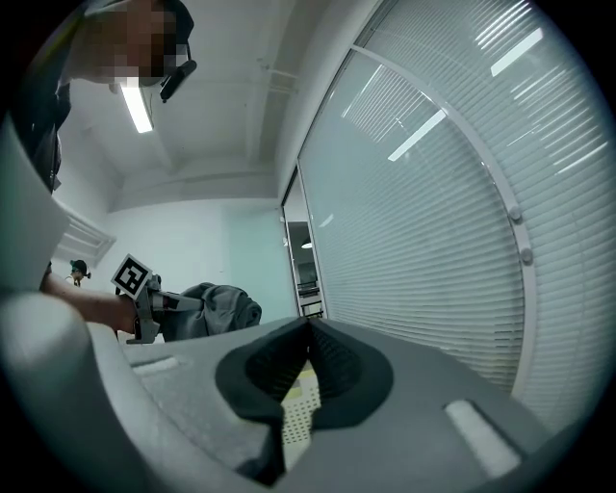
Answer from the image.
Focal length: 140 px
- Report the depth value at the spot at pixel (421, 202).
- 0.43 m
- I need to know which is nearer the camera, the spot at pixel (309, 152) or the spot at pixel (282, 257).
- The spot at pixel (309, 152)
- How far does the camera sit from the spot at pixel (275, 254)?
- 2.06 m
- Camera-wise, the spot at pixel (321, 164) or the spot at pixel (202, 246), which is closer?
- The spot at pixel (321, 164)
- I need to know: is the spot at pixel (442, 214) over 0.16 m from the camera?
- Yes
